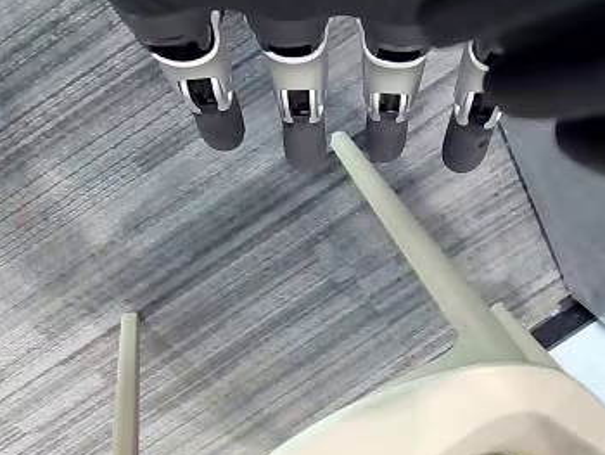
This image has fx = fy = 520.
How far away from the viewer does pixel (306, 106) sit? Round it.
Estimated at 21 centimetres.
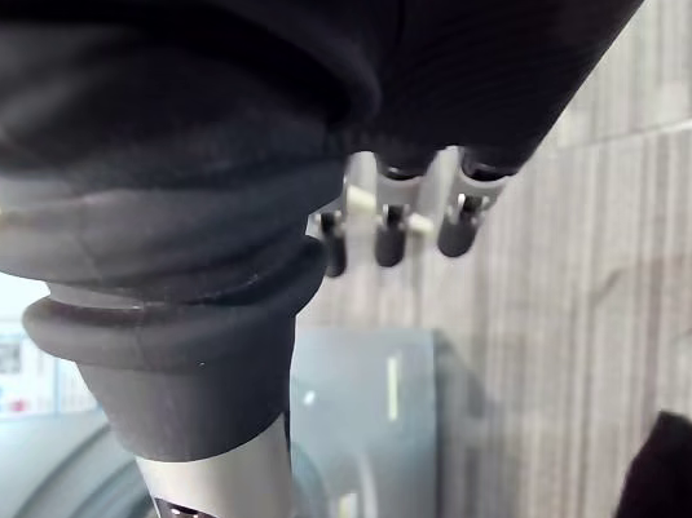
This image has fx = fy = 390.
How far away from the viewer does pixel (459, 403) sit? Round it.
Estimated at 67 centimetres.
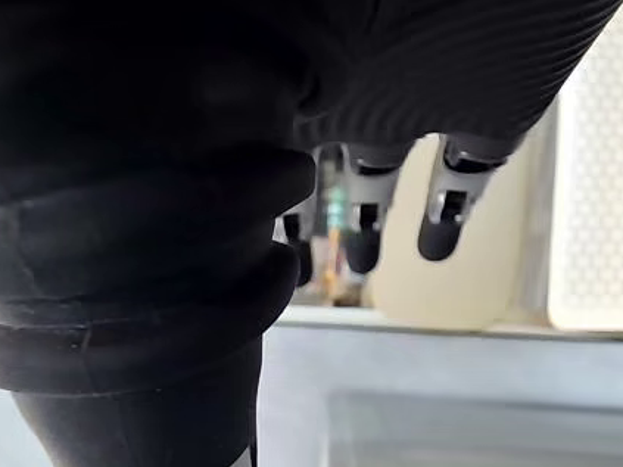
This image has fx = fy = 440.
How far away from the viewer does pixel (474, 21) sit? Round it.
Estimated at 7 centimetres.
